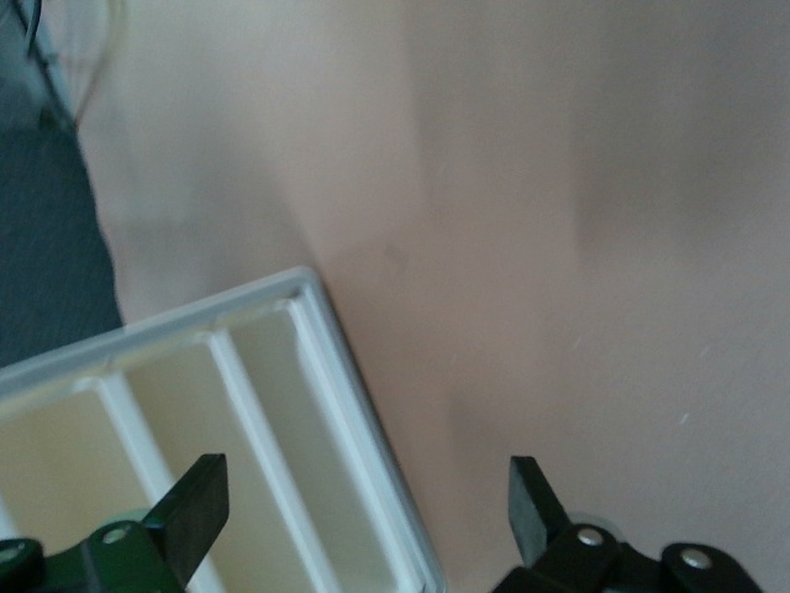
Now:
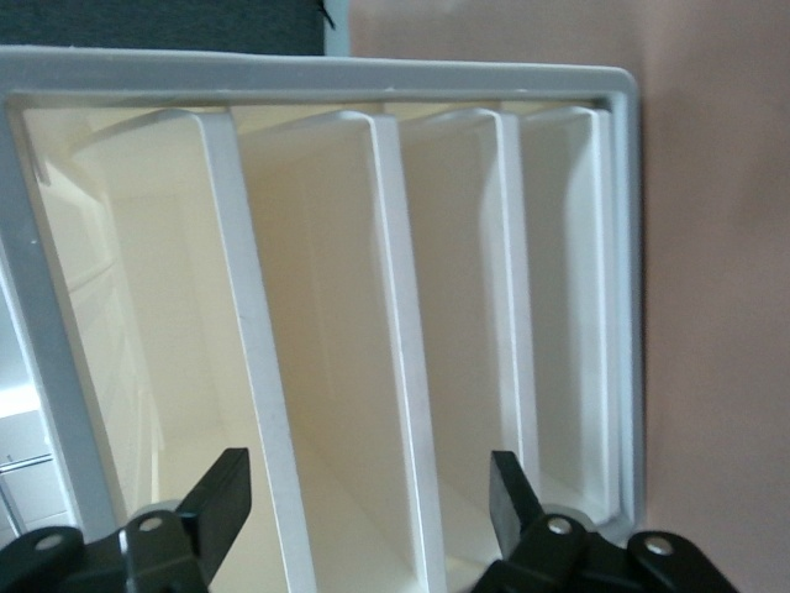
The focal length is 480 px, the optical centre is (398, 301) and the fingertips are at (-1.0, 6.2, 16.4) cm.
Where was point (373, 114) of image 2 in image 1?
[102, 374]
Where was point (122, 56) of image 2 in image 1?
out of view
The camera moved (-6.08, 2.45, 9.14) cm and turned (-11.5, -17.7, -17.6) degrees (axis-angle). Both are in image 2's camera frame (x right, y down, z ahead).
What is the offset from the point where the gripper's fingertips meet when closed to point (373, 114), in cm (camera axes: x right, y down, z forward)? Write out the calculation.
Match in image 1: (102, 374)
Lens distortion: small
Without the rotation = (102, 374) rotated by (11.5, 17.7, 17.6) degrees = (283, 214)
Disparity in y = 214 - 114 = 100 px
Pixels from centre = 214 - 301 = -87 px
Depth = (focal length · move down - pixels from centre · move ahead) / disparity = (480 · 2.45 - (-87) · 9.14) / 100 = (1176 - (-795.18)) / 100 = 1971.18 / 100 = 19.7 cm
Right of the camera = (x - centre x) · depth / focal length = (373 - 398) · 19.7 / 480 = -1.0 cm
Down from the camera = (y - centre y) · depth / focal length = (114 - 301) · 19.7 / 480 = -7.7 cm
Offset = (right, down, depth) - fingertips = (-1.0, -7.7, 19.7) - (-1.0, 6.2, 16.4) = (0.0, -13.9, 3.3) cm
Between the fingers? no
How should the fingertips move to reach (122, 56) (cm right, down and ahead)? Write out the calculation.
Match in image 1: out of view, so can't triangulate
Depth ≈ 15.0 cm
Right of the camera ≈ -8.7 cm
Down from the camera ≈ -7.8 cm
Offset = (right, down, depth) - fingertips = (-8.7, -7.8, 15.0) - (-1.0, 6.2, 16.4) = (-7.7, -14.0, -1.4) cm
Between the fingers? no
